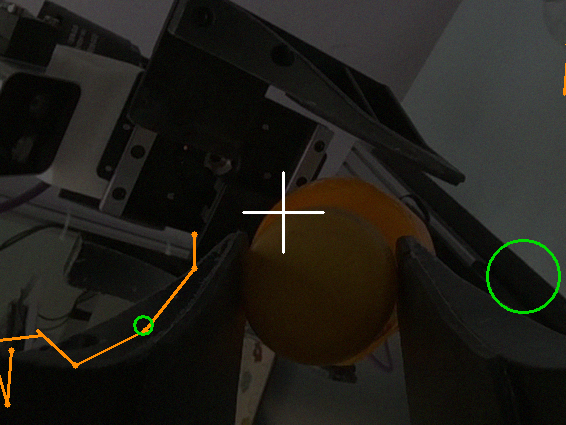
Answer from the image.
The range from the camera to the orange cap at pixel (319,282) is 12.5 centimetres.
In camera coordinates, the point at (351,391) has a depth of 68.2 centimetres.
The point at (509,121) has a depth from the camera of 57.7 centimetres.
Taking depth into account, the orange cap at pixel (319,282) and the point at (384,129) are 7.9 centimetres apart.
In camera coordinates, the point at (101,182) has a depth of 22.0 centimetres.
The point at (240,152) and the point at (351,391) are 53.2 centimetres apart.
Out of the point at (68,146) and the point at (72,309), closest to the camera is the point at (68,146).
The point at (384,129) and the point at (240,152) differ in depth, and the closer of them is the point at (384,129).
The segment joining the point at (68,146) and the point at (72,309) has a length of 71.9 centimetres.
